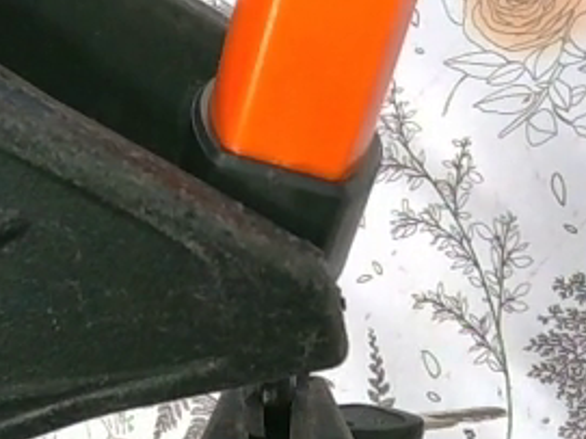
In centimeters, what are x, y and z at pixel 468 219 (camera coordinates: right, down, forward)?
(4.9, 0.0, 23.9)

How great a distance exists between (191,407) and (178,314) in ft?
0.694

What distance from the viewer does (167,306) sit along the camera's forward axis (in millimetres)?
88

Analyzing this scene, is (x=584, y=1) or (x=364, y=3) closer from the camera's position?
(x=364, y=3)

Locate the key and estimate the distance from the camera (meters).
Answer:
[398,429], 0.156 meters

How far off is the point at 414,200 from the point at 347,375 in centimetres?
5.6

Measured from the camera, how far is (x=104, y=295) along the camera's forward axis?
87 millimetres

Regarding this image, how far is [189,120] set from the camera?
0.098 meters

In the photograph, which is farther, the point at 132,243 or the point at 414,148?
the point at 414,148

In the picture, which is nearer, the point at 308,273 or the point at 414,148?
the point at 308,273

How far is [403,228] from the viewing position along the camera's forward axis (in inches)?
9.90

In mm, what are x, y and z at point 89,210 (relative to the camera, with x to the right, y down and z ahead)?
(-20, -1, 83)

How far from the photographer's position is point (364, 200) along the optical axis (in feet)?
0.321

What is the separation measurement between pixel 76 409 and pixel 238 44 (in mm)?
43

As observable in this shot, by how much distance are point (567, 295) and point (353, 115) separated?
0.148m

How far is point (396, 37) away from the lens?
8.6 cm

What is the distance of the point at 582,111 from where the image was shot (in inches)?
8.82

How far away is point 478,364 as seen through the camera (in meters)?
0.229
